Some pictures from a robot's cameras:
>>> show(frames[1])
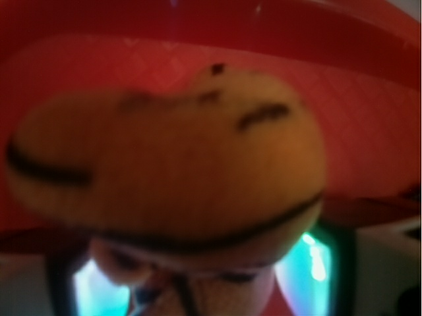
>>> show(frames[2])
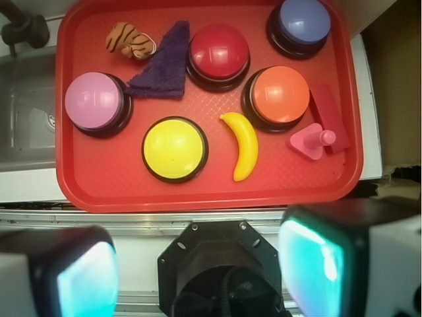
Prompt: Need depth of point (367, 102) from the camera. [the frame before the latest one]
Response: 7.1 cm.

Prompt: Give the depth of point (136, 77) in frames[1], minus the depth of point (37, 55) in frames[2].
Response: -23.4 cm.

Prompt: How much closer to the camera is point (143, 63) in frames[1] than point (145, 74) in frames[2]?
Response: 21.2 cm.

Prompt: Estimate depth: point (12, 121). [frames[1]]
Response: 6.1 cm.

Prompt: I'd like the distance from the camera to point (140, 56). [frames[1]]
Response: 6.5 cm.

